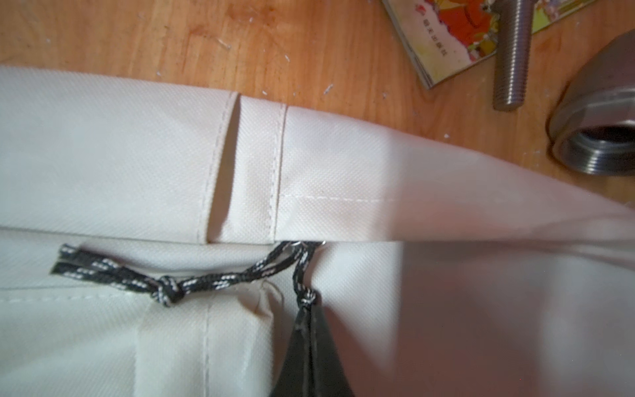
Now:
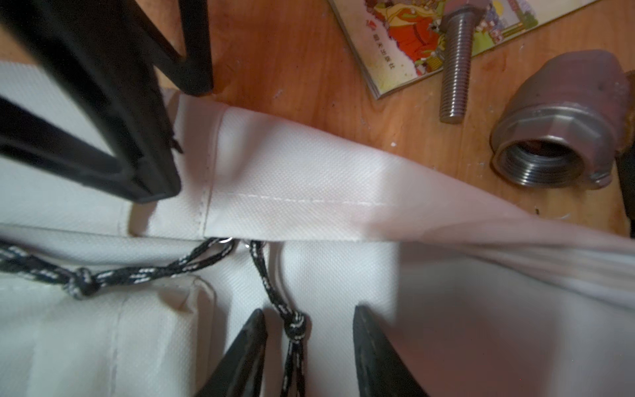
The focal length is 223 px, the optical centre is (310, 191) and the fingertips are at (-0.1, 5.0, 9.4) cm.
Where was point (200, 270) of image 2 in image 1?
[275, 274]
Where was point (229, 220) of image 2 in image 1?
[302, 223]
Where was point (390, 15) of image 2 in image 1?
out of view
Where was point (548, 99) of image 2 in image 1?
[624, 80]
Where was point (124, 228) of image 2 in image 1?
[203, 236]
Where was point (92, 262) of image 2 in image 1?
[173, 270]
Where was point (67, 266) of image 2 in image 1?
[152, 275]
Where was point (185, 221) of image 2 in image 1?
[255, 226]
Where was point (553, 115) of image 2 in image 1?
[630, 98]
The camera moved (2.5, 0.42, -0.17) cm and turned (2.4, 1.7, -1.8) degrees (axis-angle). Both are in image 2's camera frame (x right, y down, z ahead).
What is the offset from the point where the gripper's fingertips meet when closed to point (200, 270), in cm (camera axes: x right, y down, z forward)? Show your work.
Same point in image 1: (275, 274)
Lens distortion: small
Corrected for the turn = (275, 274) rotated by (-2.4, -1.7, 1.8) degrees = (265, 284)
Parallax in x = 265 - 200 = 65 px
Pixels from centre = 265 - 310 = -45 px
Depth = (focal length × move right - pixels from centre × move ahead) / parallax = (223 × 2.5 - (-45) × (-0.17)) / 65 = (557.5 - 7.65) / 65 = 549.85 / 65 = 8.5 cm
Right of the camera ≈ -4.2 cm
Down from the camera ≈ 2.8 cm
Offset = (right, down, depth) - fingertips = (-4.2, 2.8, 8.5) - (-0.1, 5.0, 9.4) = (-4.1, -2.2, -0.9) cm
Would the fingertips close on that exact spot? no
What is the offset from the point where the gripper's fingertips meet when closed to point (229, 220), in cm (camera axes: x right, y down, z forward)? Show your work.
Same point in image 1: (302, 223)
Lens distortion: small
Corrected for the turn = (302, 223) rotated by (-2.4, -1.7, 1.8) degrees = (294, 232)
Parallax in x = 294 - 229 = 65 px
Pixels from centre = 294 - 310 = -16 px
Depth = (focal length × move right - pixels from centre × move ahead) / parallax = (223 × 2.5 - (-16) × (-0.17)) / 65 = (557.5 - 2.72) / 65 = 554.78 / 65 = 8.5 cm
Right of the camera = (x - centre x) × depth / focal length = (229 - 310) × 8.5 / 223 = -3.1 cm
Down from the camera = (y - centre y) × depth / focal length = (220 - 191) × 8.5 / 223 = 1.1 cm
Offset = (right, down, depth) - fingertips = (-3.1, 1.1, 8.5) - (-0.1, 5.0, 9.4) = (-3.0, -3.9, -0.9) cm
Would the fingertips close on that exact spot? no
